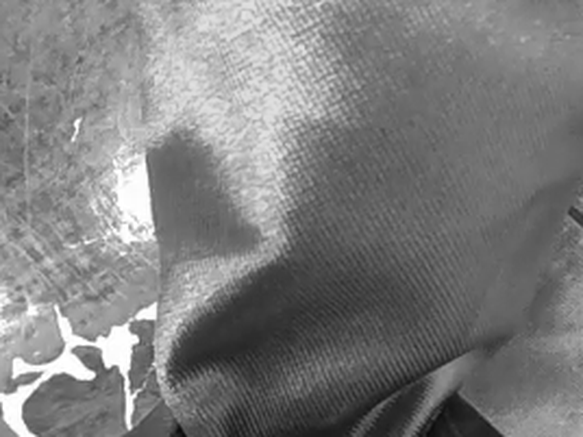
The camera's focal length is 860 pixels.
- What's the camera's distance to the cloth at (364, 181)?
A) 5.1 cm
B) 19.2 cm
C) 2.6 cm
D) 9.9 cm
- D
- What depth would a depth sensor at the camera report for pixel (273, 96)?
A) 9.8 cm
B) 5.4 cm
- A
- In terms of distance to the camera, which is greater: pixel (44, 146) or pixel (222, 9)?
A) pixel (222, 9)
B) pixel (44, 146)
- B
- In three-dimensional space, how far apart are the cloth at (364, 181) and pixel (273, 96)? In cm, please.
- 1.4 cm.
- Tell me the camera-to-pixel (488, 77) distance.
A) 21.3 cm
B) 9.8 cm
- B
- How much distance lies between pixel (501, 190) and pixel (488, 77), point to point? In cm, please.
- 1.4 cm.
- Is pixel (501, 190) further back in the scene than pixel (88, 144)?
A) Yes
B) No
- B
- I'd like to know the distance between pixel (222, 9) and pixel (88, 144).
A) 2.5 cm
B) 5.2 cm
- B
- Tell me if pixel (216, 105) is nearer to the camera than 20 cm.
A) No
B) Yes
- B
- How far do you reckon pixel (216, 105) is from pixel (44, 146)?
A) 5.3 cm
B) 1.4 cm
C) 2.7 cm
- A
